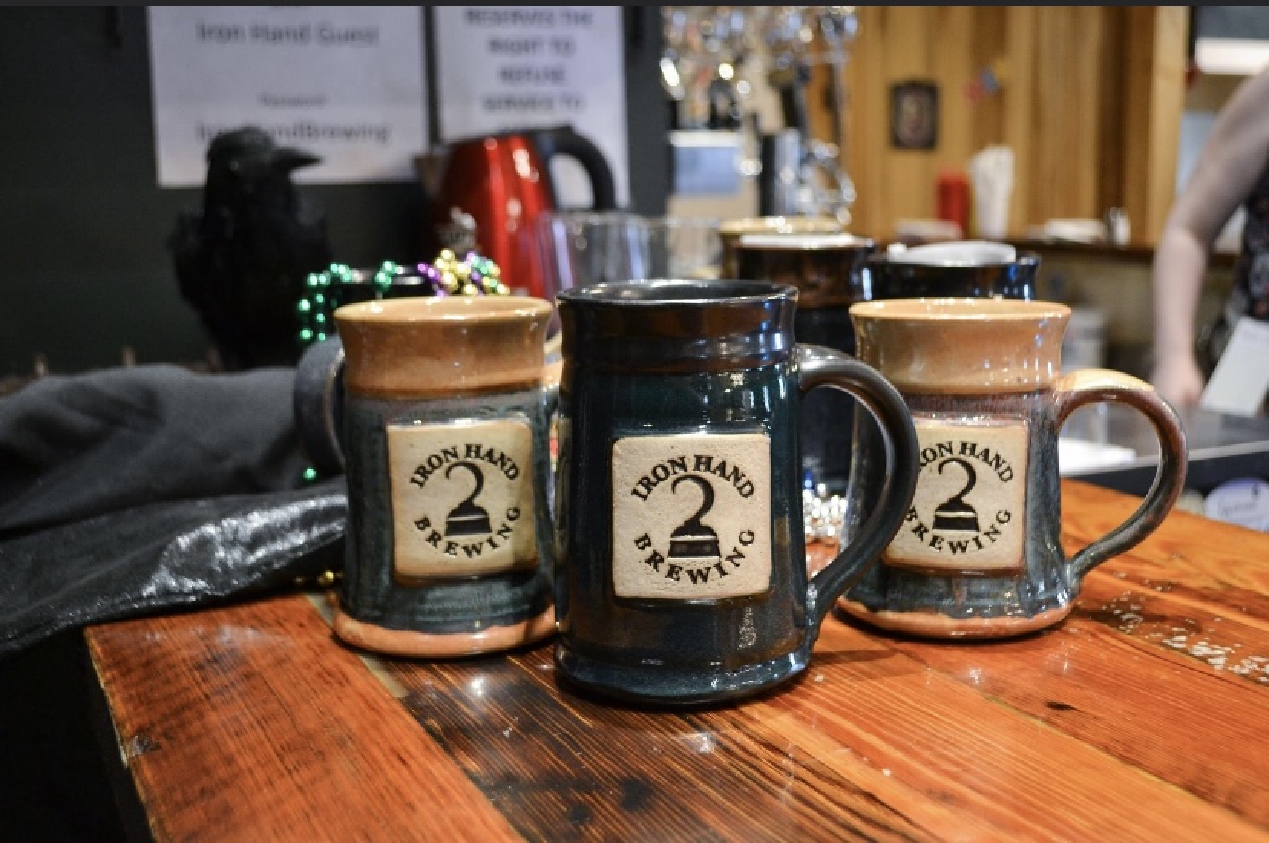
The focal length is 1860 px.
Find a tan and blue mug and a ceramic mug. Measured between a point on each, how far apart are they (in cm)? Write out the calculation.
Tan and blue mug: at (446, 474), depth ≈ 73.8 cm
Ceramic mug: at (699, 489), depth ≈ 67.7 cm
Offset across the image ≈ 9.9 cm
Depth offset = 73.8 − 67.7 = 6.1 cm
Total distance = √(offset across the image² + depth offset²) = √(9.9² + 6.1²) = 11.6 cm
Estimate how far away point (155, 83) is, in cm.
146.8
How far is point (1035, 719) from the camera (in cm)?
67.1
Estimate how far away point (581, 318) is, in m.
0.690
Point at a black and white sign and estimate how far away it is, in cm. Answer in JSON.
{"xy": [291, 86], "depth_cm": 154.8}
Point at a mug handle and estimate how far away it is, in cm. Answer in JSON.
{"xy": [895, 468], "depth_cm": 70.8}
